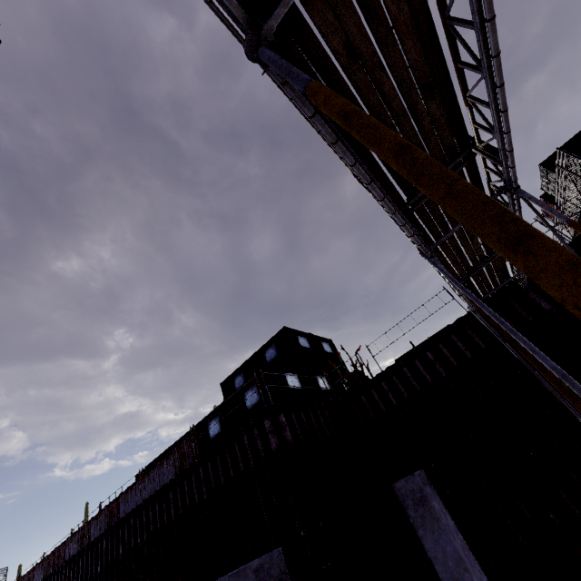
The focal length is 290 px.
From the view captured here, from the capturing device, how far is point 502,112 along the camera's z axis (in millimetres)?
3150

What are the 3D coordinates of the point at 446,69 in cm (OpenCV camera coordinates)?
(178, -252, 331)

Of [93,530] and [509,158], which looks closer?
[509,158]

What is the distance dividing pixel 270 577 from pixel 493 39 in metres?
5.42

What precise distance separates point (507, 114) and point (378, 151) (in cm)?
326

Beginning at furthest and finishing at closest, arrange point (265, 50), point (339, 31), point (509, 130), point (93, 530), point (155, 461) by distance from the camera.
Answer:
point (93, 530)
point (155, 461)
point (509, 130)
point (339, 31)
point (265, 50)

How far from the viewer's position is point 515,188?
168 inches

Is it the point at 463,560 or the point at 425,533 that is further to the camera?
the point at 425,533

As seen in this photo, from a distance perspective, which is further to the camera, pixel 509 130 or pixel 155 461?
pixel 155 461

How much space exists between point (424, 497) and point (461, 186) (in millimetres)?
7417

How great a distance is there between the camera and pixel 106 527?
17609 millimetres

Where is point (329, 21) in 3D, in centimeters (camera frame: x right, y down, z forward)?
(34, -240, 259)

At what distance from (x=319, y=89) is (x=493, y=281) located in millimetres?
9453

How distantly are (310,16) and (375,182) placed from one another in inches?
64.9

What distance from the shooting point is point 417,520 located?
240 inches

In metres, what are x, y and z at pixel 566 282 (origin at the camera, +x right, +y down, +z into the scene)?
(0.59, -0.02, 0.63)

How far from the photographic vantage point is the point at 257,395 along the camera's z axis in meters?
12.8

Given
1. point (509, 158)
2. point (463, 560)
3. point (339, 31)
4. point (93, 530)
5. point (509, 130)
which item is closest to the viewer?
point (339, 31)

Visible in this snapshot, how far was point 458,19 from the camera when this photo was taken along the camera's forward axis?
273 centimetres

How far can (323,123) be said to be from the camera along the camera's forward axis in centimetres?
249

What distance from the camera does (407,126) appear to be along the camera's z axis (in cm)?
367

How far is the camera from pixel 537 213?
4.50 m

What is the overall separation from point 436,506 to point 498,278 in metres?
6.30
